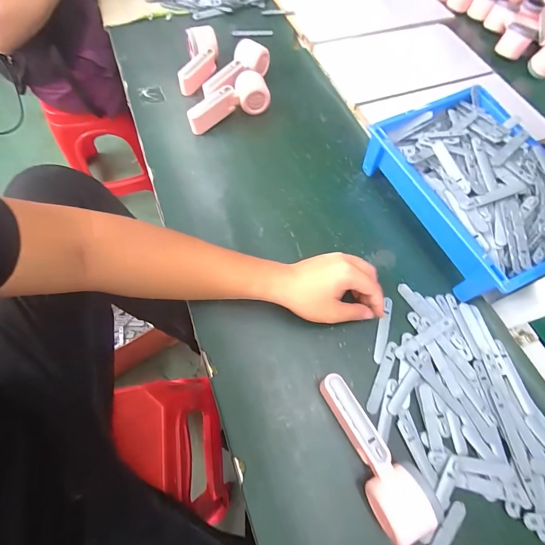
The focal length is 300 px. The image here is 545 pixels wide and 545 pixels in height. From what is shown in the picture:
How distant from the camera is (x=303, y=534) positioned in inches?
12.65

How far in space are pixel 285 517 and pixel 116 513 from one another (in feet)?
0.740

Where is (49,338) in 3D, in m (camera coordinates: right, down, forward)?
(-0.315, 0.093, 0.427)

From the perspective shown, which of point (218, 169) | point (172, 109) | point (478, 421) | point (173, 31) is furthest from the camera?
point (173, 31)

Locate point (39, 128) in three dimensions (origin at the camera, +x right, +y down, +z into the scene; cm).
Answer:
(-131.8, -81.6, 171.4)

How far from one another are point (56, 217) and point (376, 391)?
0.410 m

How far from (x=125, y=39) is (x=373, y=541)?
3.367ft

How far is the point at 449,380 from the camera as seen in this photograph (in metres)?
0.389

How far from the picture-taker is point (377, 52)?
692mm

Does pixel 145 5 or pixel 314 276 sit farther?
pixel 145 5

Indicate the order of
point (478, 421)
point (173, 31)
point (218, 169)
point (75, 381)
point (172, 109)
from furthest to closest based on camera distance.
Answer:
point (173, 31), point (172, 109), point (218, 169), point (75, 381), point (478, 421)

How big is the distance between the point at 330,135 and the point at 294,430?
1.673 feet

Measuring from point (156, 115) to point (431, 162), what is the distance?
1.659 ft

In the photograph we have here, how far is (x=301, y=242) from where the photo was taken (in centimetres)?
47.8

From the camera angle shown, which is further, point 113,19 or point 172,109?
point 113,19

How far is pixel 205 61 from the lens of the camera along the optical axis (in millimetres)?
600

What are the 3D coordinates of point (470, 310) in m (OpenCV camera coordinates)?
(0.280, 0.054, 0.429)

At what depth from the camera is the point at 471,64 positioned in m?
0.647

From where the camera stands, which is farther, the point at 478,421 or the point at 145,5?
the point at 145,5

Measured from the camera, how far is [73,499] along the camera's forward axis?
336 mm

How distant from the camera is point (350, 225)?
0.492m

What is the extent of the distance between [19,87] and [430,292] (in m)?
1.241

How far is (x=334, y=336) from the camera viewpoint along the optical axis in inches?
16.16
